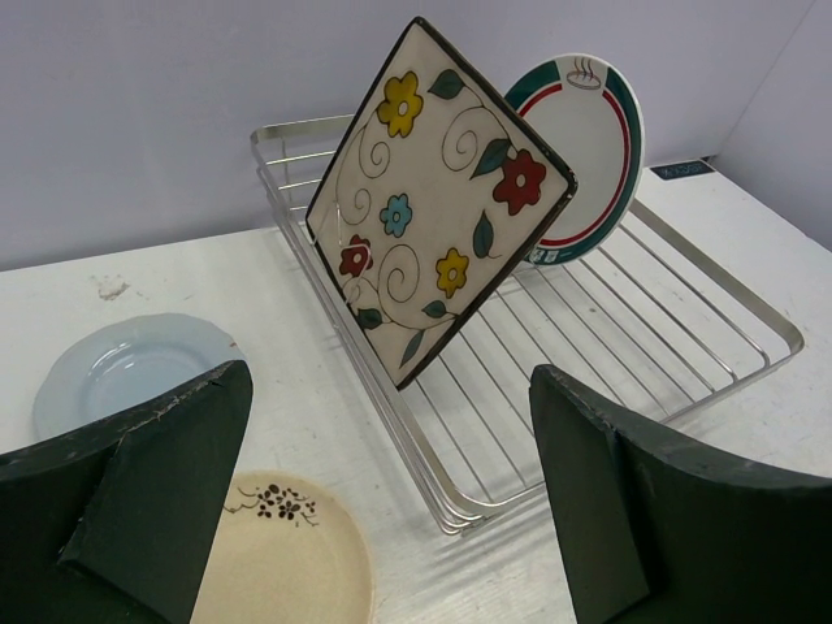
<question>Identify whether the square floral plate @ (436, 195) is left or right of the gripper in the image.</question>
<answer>Right</answer>
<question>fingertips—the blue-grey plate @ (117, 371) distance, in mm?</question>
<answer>341 mm</answer>
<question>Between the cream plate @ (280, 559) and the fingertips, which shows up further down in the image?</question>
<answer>The cream plate @ (280, 559)</answer>
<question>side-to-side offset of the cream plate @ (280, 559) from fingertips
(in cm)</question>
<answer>7.7 cm to the left</answer>
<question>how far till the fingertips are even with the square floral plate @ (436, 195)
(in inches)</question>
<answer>8.9 in</answer>
